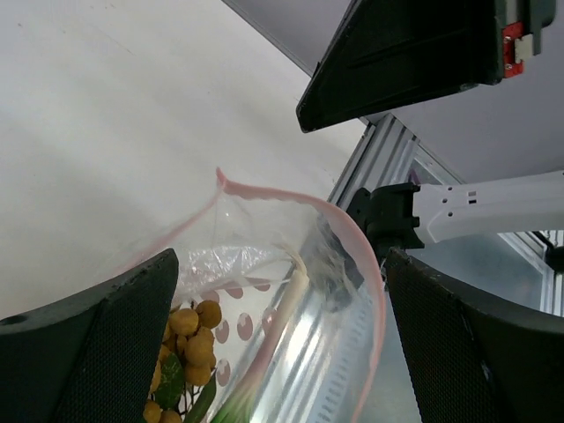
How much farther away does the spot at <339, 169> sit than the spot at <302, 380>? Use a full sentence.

Taking the spot at <302, 380> as the reference, the spot at <339, 169> is farther away by 0.155 metres.

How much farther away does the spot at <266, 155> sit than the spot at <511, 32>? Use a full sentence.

Taking the spot at <511, 32> as the reference, the spot at <266, 155> is farther away by 0.410 metres.

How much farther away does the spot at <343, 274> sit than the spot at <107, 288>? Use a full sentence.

Taking the spot at <107, 288> as the reference, the spot at <343, 274> is farther away by 0.408 metres.

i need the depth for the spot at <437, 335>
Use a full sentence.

In this image, the depth of the spot at <437, 335> is roughly 0.100 metres.

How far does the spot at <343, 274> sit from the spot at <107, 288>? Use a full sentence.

The spot at <343, 274> lies at a distance from the spot at <107, 288> of about 0.438 metres.

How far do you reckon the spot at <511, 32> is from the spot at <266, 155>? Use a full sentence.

From the spot at <511, 32> to the spot at <266, 155> it is 0.425 metres.

